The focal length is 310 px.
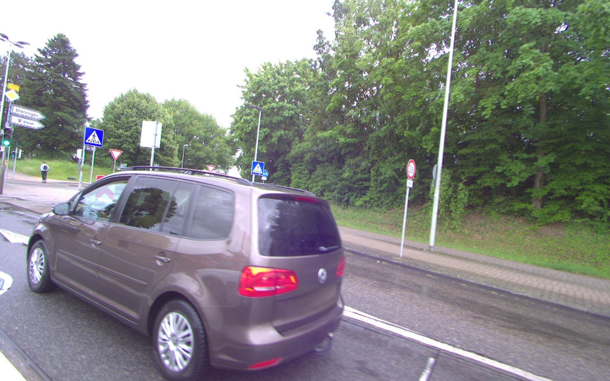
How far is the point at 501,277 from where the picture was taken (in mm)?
8649

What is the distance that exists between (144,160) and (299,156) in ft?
111

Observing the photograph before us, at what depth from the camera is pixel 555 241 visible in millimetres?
13259

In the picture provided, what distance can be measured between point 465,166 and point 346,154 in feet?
27.3

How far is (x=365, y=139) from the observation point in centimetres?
2065

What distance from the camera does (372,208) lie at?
787 inches

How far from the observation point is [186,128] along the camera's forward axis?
6863 centimetres

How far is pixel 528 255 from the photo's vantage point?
12870mm

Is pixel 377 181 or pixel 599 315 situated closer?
pixel 599 315

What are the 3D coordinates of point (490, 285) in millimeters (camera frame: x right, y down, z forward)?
(4409, 2005, 7506)

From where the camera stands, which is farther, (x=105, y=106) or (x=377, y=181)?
(x=105, y=106)

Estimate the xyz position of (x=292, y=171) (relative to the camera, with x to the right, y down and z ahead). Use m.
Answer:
(-1.31, -2.40, 28.89)

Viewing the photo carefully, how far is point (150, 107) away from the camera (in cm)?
5124

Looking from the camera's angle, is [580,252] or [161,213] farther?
[580,252]

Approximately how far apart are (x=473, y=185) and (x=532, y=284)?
36.9 feet

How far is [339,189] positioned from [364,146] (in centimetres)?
332

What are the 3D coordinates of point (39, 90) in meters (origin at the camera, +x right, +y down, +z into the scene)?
(-38.86, -15.20, 45.66)

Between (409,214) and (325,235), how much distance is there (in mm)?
15852

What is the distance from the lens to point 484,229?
15072 mm

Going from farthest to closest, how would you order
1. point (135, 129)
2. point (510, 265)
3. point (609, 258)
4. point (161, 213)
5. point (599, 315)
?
point (135, 129) > point (609, 258) > point (510, 265) > point (599, 315) > point (161, 213)

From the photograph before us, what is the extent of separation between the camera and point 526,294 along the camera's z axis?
7.10m

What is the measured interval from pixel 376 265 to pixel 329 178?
14.7 m

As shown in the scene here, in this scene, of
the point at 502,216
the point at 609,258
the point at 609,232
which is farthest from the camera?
the point at 502,216
